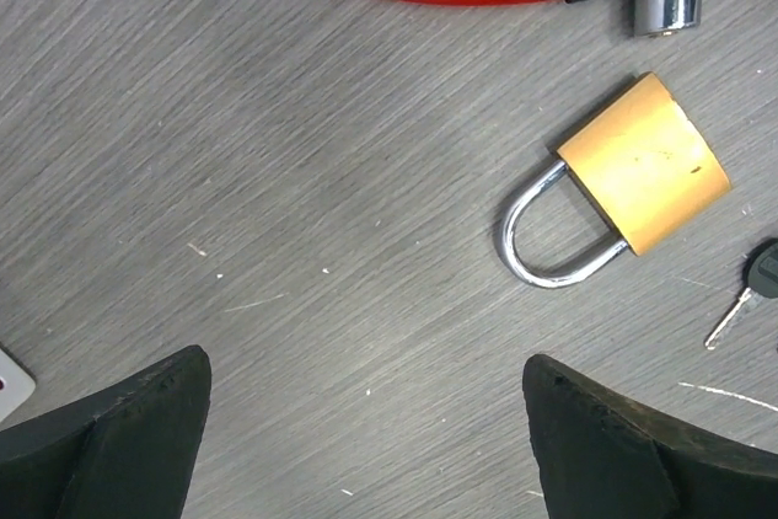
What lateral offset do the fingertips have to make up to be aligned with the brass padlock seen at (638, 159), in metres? right 0.12 metres
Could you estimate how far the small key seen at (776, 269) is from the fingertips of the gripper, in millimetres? roughly 229 millimetres
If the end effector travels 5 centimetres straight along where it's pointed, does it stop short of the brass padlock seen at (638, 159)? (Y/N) Y
